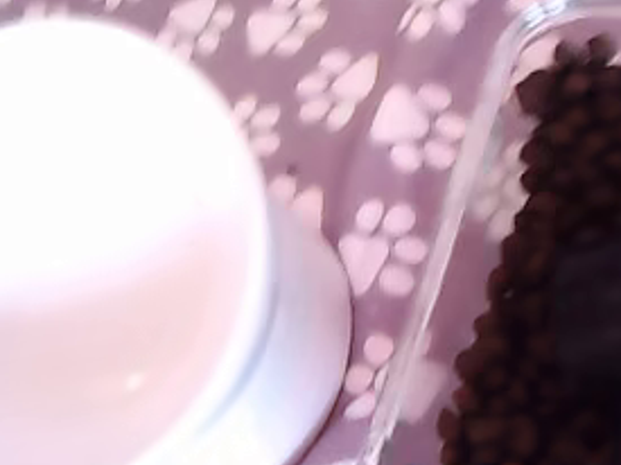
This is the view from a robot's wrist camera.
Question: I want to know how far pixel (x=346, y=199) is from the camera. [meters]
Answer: 0.334

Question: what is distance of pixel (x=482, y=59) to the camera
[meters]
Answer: 0.340

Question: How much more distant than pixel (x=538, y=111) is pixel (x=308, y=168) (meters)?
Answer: 0.091

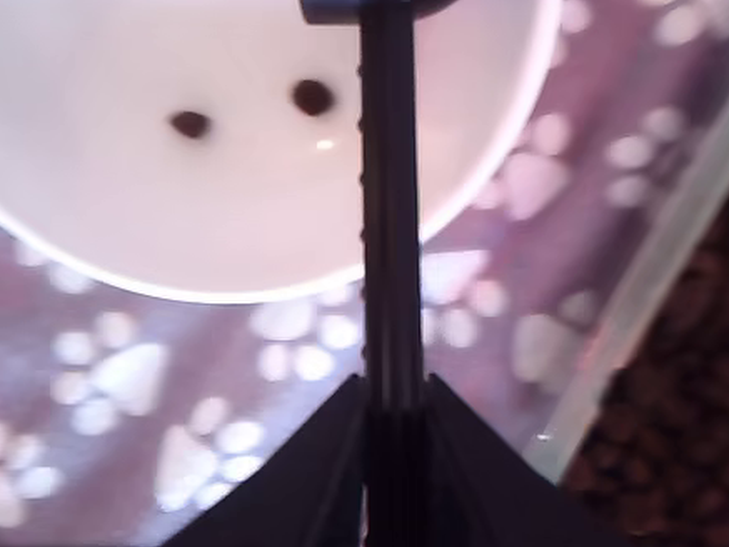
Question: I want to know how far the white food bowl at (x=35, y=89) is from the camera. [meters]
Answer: 0.166

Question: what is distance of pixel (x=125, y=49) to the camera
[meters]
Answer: 0.174

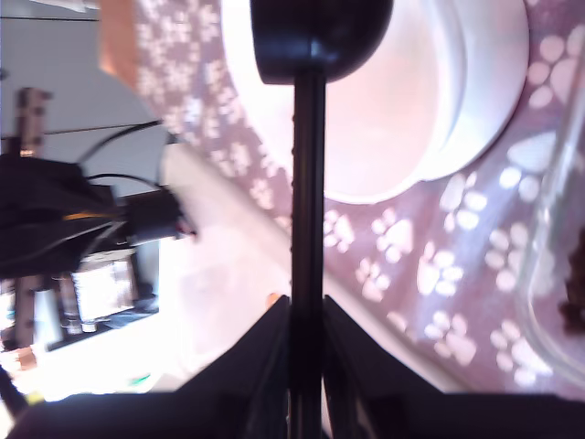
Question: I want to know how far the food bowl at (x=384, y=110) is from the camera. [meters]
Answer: 0.192

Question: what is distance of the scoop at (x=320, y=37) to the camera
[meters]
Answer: 0.111

